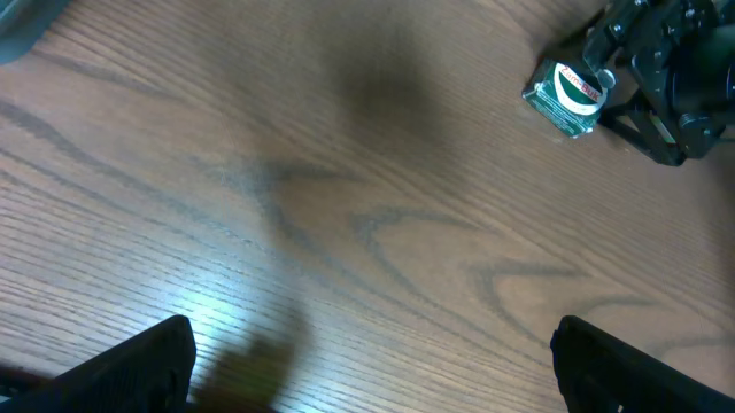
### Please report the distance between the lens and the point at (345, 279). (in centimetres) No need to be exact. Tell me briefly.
It's about 28 cm away.

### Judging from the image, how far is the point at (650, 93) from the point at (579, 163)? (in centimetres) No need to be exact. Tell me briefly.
About 11 cm apart.

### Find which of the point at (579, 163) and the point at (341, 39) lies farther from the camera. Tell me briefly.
The point at (579, 163) lies farther out.

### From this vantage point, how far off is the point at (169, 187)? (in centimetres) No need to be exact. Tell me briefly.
The camera is 25 cm from the point at (169, 187).

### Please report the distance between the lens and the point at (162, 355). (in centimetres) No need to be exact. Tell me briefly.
Its depth is about 8 cm.

